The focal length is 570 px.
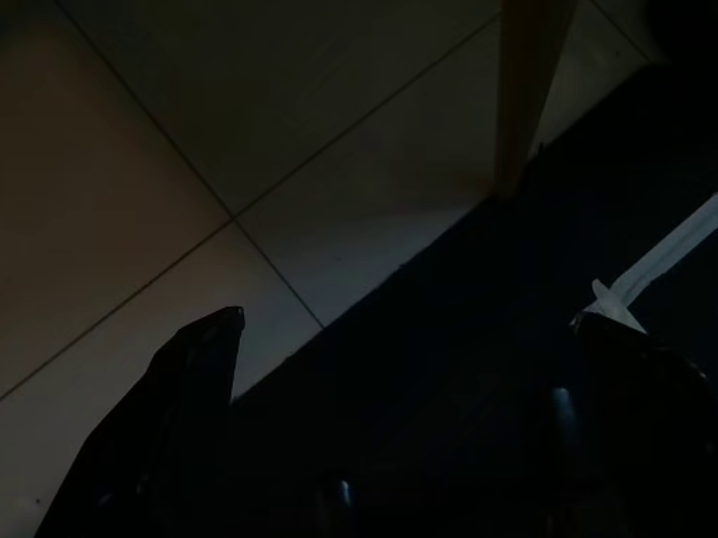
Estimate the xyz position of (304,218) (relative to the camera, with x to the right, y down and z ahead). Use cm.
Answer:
(-6.4, -6.0, 66.9)

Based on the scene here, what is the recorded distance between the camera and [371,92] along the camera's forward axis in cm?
69.5

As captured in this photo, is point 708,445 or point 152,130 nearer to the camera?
point 708,445

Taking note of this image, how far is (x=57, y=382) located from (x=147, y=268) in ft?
0.52

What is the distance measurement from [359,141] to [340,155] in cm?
2.8

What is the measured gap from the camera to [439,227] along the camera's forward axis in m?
0.67

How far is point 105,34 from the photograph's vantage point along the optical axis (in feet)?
2.36

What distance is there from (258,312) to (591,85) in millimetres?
493

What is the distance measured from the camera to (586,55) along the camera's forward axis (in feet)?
2.30

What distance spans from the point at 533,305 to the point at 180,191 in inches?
17.12

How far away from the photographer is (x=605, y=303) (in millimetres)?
654

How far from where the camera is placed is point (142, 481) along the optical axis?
0.07 m

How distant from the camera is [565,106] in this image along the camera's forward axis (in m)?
0.69

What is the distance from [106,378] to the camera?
63.1cm

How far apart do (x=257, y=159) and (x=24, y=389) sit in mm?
366

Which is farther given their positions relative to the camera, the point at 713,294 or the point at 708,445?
the point at 713,294

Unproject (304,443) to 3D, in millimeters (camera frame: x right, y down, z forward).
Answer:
(-60, 193, 624)

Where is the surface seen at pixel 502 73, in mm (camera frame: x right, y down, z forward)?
(109, -148, 424)

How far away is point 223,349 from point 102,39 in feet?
2.47

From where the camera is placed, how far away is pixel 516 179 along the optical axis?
0.61 m

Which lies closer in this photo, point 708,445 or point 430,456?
point 708,445
